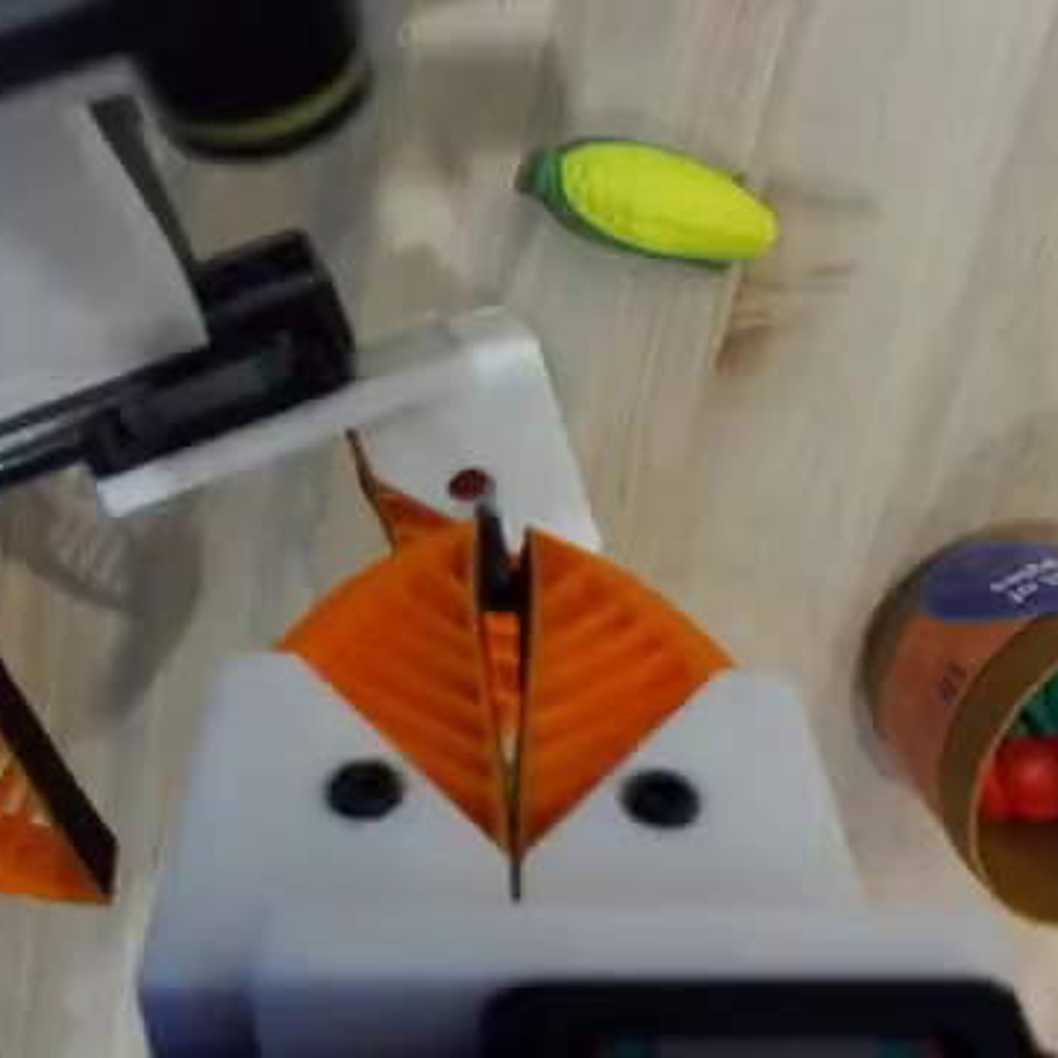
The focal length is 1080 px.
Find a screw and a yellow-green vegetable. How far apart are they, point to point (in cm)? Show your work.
Screw: pixel (365, 783), depth ≈ 14.2 cm
Yellow-green vegetable: pixel (653, 204), depth ≈ 36.0 cm
Gap in the image plane ≈ 15.7 cm
Depth gap = 36.0 − 14.2 = 21.8 cm
Distance = √(gap in the image plane² + depth gap²) = √(15.7² + 21.8²) = 26.9 cm
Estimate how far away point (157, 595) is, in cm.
40.8
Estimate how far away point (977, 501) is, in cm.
46.0
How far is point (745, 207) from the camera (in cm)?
37.2
